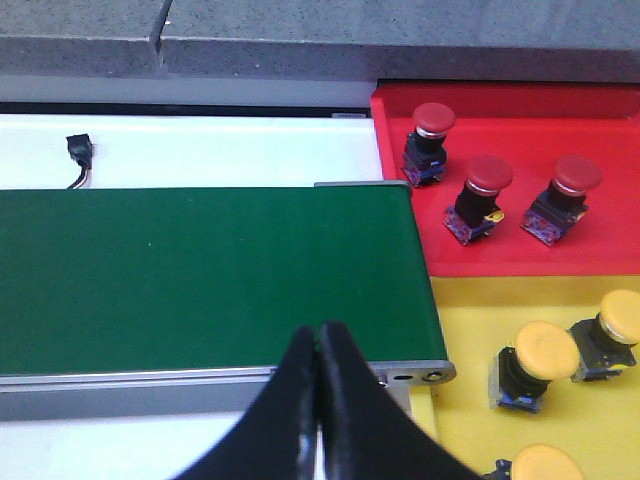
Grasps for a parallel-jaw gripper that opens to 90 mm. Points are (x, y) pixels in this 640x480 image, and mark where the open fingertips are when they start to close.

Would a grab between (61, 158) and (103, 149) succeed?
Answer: Yes

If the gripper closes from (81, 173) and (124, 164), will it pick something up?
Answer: No

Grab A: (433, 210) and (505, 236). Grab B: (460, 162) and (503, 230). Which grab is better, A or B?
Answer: B

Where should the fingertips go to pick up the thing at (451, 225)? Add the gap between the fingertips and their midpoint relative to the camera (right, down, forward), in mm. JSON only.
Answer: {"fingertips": [[446, 184], [515, 208]], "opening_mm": 58, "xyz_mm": [137, -27, 416]}

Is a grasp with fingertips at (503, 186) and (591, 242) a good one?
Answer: No

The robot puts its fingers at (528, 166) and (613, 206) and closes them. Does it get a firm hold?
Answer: Yes

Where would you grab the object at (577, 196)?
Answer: [[521, 194], [609, 204]]

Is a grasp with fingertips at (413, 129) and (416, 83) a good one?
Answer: No

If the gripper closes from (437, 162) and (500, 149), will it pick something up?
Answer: No

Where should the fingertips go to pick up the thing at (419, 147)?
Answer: [[397, 133], [459, 146]]

